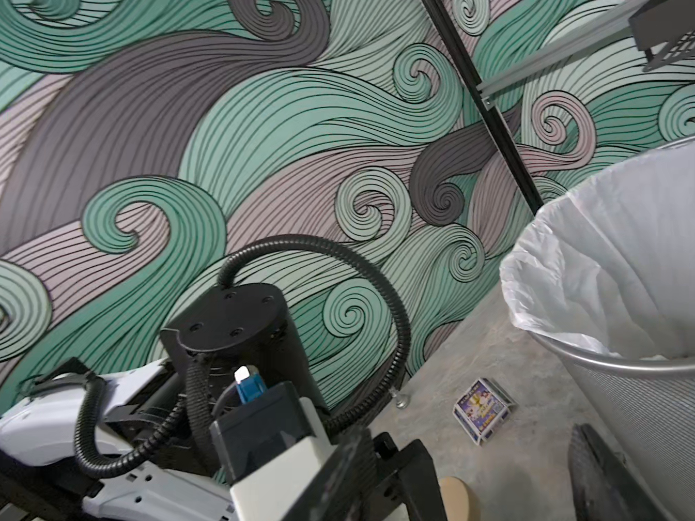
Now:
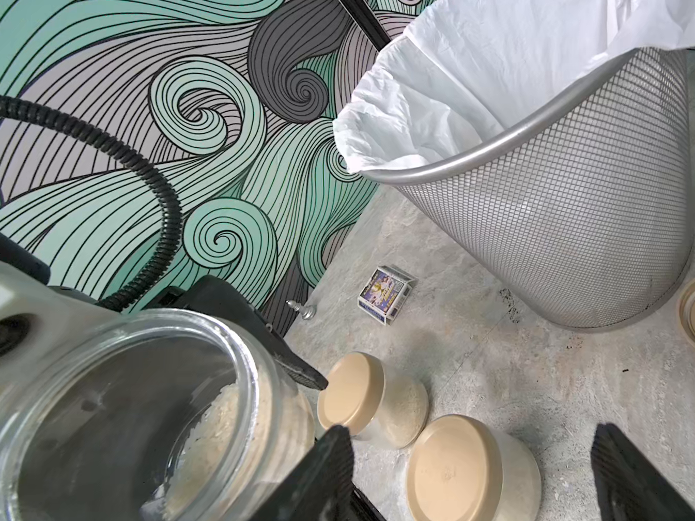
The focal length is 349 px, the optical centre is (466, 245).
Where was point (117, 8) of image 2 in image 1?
[336, 130]
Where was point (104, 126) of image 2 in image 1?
[301, 213]
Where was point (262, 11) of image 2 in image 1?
[431, 138]
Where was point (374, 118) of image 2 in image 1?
[533, 269]
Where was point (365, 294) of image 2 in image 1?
[462, 403]
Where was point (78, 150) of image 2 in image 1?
[279, 227]
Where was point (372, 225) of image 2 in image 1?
[478, 331]
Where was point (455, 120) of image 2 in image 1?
[602, 276]
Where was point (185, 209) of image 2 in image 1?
[332, 282]
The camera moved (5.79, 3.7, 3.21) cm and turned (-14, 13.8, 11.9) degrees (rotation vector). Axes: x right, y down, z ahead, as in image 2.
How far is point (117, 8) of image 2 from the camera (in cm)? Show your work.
In image 1: (336, 130)
Lens distortion: small, but non-square pixels can throw off triangulation
Estimated depth: about 53.9 cm
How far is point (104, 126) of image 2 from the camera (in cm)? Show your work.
In image 1: (301, 213)
Lens distortion: small, but non-square pixels can throw off triangulation
Estimated depth: about 54.5 cm
